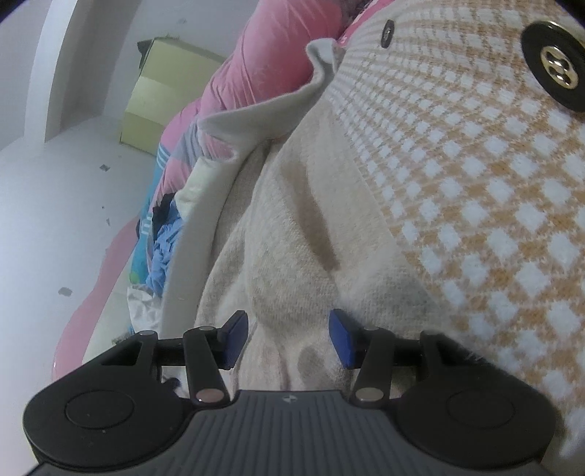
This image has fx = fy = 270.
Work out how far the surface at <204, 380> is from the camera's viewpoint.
~6.4 cm.
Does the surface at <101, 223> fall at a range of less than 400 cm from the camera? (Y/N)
Y.
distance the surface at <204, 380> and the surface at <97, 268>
~168.1 cm.
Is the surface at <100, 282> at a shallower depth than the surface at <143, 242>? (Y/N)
N.
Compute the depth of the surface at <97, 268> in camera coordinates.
~131.6 cm.
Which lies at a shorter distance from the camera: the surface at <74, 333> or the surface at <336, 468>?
The surface at <336, 468>.
